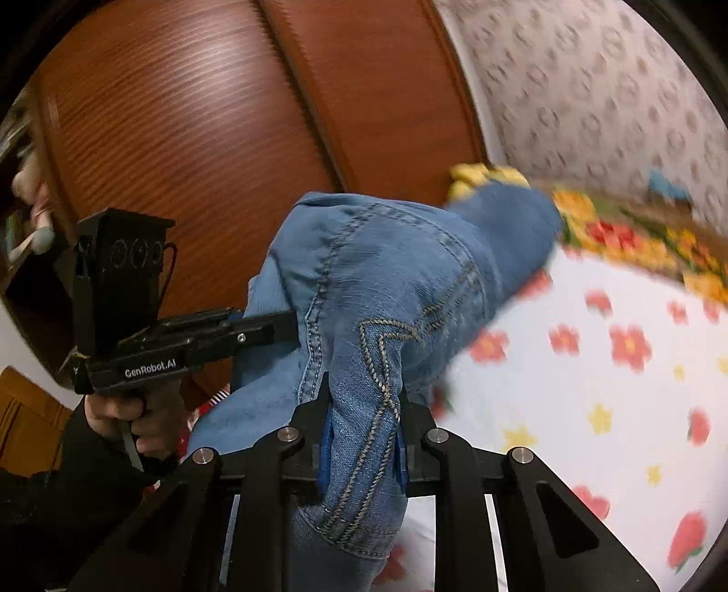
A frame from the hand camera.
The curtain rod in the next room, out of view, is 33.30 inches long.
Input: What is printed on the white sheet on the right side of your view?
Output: Flowers, strawberries and stars
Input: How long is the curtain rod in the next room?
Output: 33.30 inches
Input: From the camera's point of view, is the pants @ [387, 283] or the surface at [315, 288] farther away?
Output: surface at [315, 288]
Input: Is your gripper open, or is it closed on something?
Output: Closed on the garment
Input: From the camera, how far is the white flowered sheet @ [592, 364], in inches? Leave out the unit.
Output: 7.7
Input: Depth estimate for the surface at [264, 351], please. (in inches) Leave out the unit.
Output: 5.8
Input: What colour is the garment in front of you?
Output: Blue
